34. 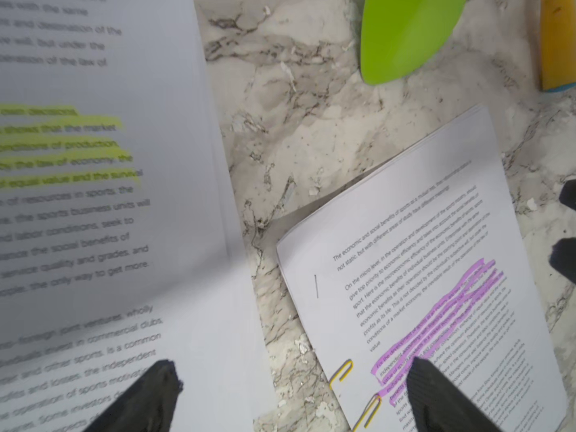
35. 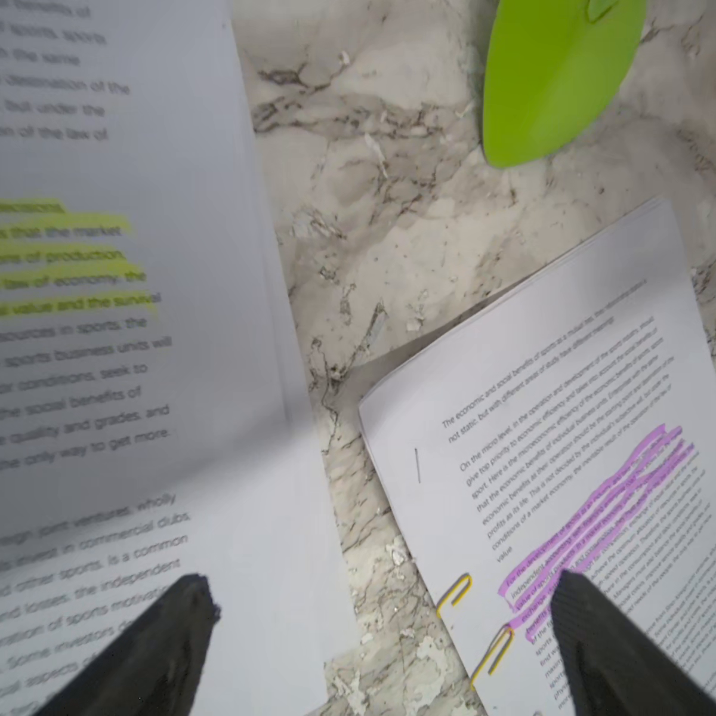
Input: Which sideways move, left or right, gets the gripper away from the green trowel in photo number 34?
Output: left
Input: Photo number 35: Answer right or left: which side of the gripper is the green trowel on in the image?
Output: right
